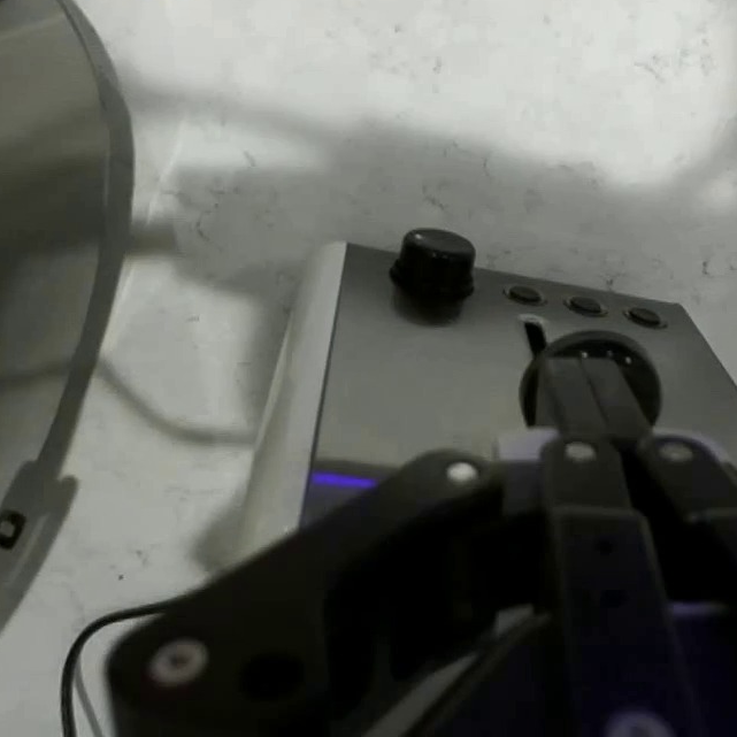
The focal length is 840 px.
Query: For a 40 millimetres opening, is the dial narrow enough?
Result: yes
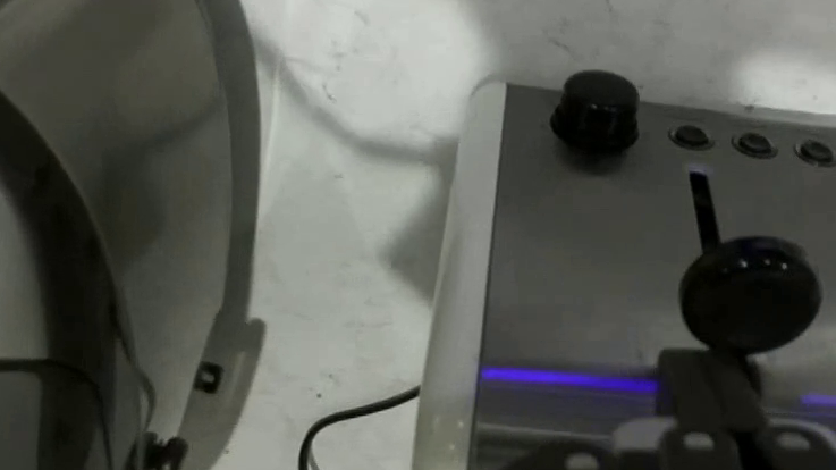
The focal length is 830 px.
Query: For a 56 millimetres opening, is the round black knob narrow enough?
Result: yes
